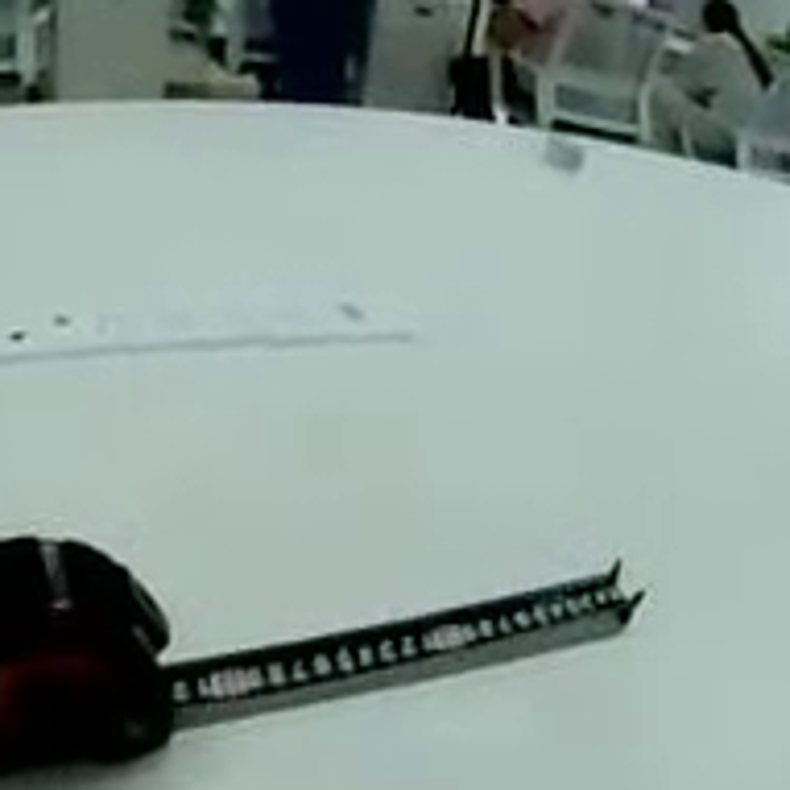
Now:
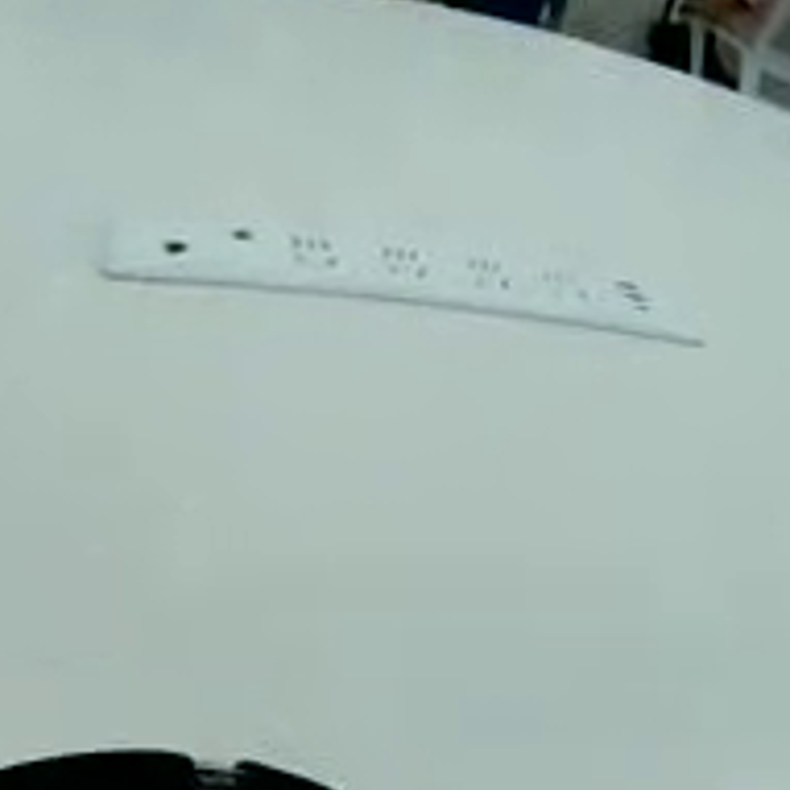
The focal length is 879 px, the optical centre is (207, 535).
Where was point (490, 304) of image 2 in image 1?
[240, 337]
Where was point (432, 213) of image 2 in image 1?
[200, 281]
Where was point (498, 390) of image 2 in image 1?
[243, 392]
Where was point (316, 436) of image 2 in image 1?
[119, 437]
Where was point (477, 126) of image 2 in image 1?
[242, 205]
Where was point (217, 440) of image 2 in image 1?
[56, 448]
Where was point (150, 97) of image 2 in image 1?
out of view
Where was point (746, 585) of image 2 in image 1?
[427, 483]
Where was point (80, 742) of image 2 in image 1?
out of view
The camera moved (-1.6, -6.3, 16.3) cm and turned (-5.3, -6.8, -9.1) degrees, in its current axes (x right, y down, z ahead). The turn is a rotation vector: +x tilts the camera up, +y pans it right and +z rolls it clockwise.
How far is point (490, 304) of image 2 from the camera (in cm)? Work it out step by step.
Match in image 1: (240, 337)
Lens distortion: too large to triangulate
Depth ≈ 36.2 cm
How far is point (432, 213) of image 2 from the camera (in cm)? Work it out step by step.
Match in image 1: (200, 281)
Lens distortion: too large to triangulate
Depth ≈ 41.5 cm
